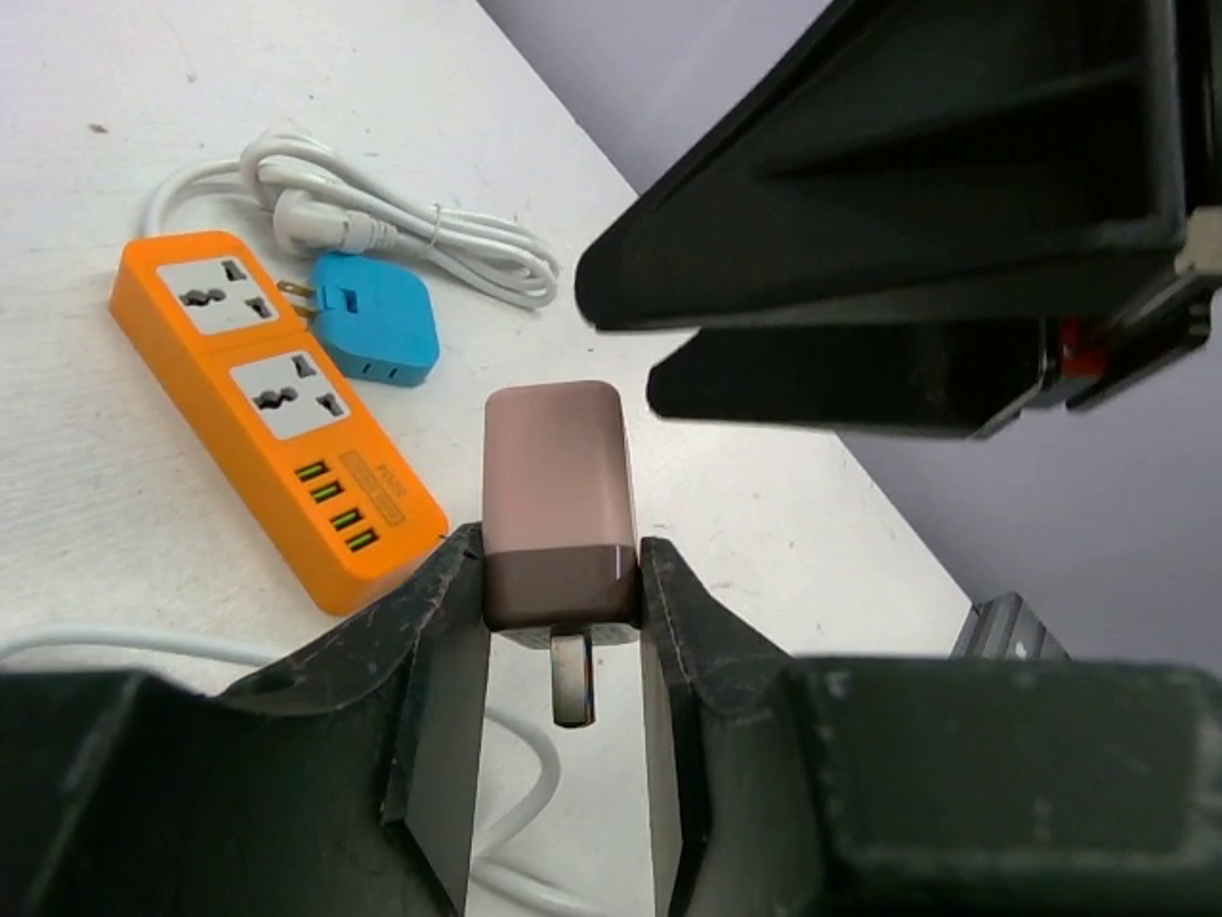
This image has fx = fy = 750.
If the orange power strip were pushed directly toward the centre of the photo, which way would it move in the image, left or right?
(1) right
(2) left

(1) right

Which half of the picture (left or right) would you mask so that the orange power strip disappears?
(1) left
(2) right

(1) left

